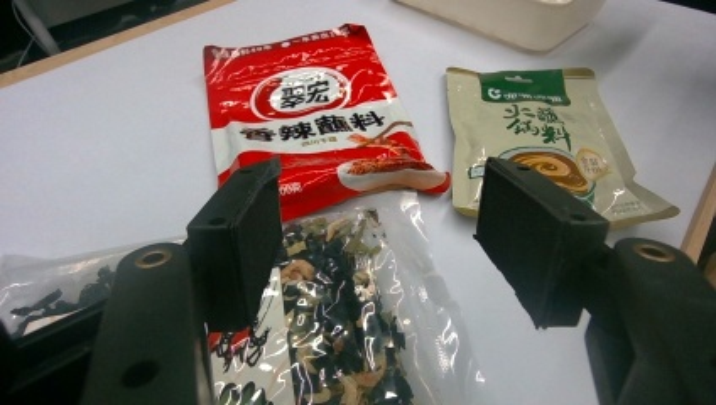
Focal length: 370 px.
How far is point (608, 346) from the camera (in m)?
0.066
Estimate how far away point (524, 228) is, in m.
0.087
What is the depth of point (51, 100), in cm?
32.1
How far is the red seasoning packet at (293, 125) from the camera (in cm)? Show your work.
True size ≈ 15.2 cm
Opposite edges: (212, 138), (400, 109)
Size in the image = √((400 − 212)² + (138 − 109)²) = 190 px
Distance from the camera = focal length × true size ÷ size in the image = 370 × 15.2 ÷ 190 = 29.6 cm
